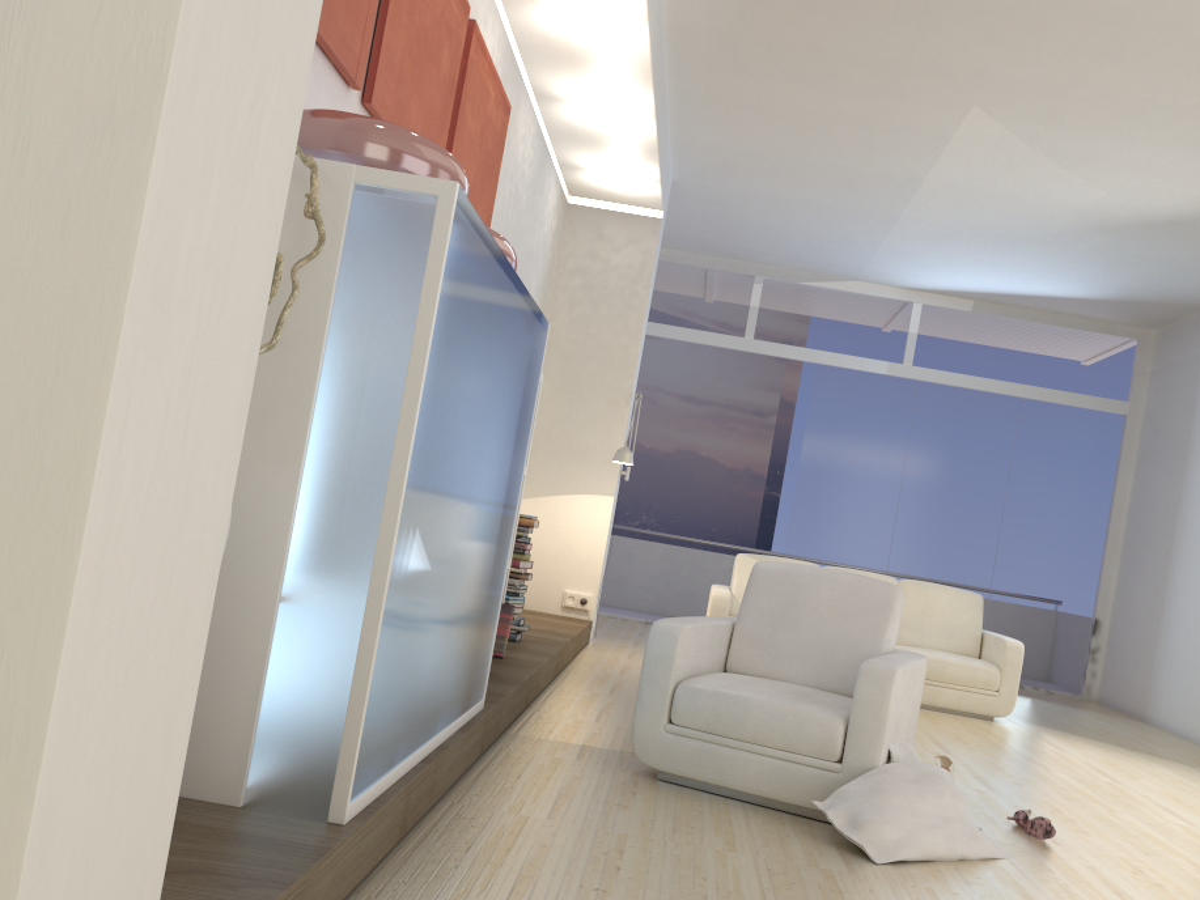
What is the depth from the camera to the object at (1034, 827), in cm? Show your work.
Edges: (1012, 815), (1055, 835)
Real size across the line of sight ~ 18.0 cm
Size in pixels = sqrt((1055 - 1012)**2 + (835 - 815)**2) = 47 px
Focal length ~ 1160 px
Depth = focal length * real size / size in pixels = 1160 * 18.0 / 47 = 444.3 cm
